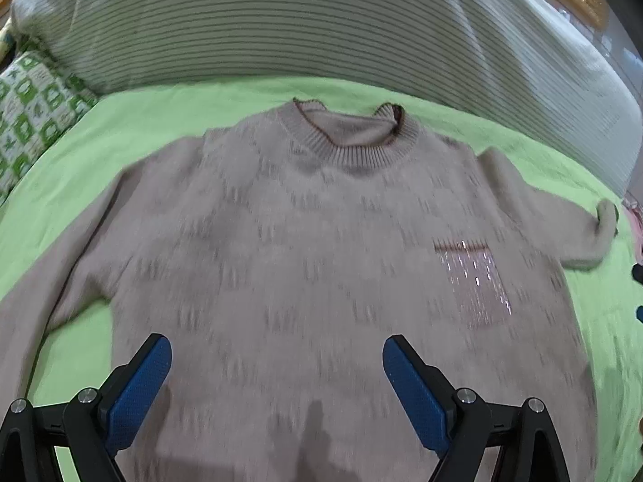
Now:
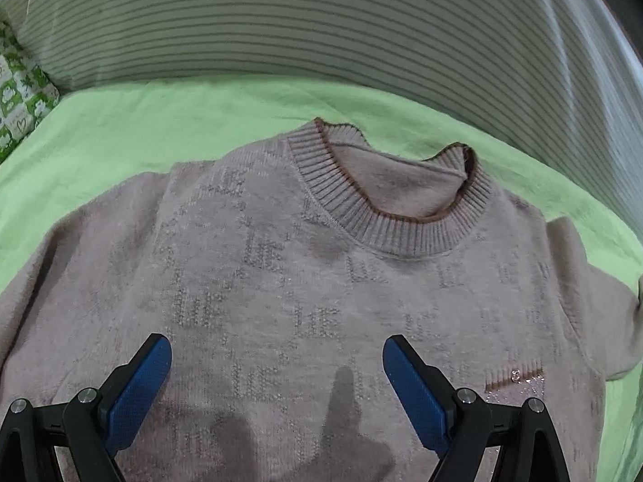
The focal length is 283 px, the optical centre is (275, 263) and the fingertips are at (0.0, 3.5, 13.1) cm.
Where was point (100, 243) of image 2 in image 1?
[159, 177]
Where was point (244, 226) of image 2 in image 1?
[256, 154]
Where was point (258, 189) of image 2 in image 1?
[262, 136]
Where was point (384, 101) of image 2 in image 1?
[338, 84]
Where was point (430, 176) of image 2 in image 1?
[368, 123]
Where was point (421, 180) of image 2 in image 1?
[362, 126]
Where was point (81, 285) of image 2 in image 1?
[146, 202]
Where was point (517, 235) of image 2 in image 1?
[446, 158]
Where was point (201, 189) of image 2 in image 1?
[228, 138]
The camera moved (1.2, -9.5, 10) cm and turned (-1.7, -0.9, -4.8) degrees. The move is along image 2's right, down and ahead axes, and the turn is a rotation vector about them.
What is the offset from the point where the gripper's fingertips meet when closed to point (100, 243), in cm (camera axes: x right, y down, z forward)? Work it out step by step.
Match in image 1: (159, 177)
Lens distortion: too large to triangulate
Depth by eye ≈ 16.9 cm
Right of the camera ≈ -12.2 cm
Down from the camera ≈ -1.3 cm
Offset = (right, down, depth) - fingertips = (-12.2, -1.3, 16.9) - (0.0, 3.5, 13.1) = (-12.2, -4.8, 3.8) cm
Between the fingers? no
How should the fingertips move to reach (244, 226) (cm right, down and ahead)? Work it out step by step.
Match in image 1: (256, 154)
Lens distortion: too large to triangulate
Depth by eye ≈ 16.2 cm
Right of the camera = (x - centre x) · depth / focal length = (244 - 275) · 16.2 / 283 = -1.8 cm
Down from the camera = (y - centre y) · depth / focal length = (226 - 263) · 16.2 / 283 = -2.1 cm
Offset = (right, down, depth) - fingertips = (-1.8, -2.1, 16.2) - (0.0, 3.5, 13.1) = (-1.8, -5.6, 3.1) cm
Between the fingers? no
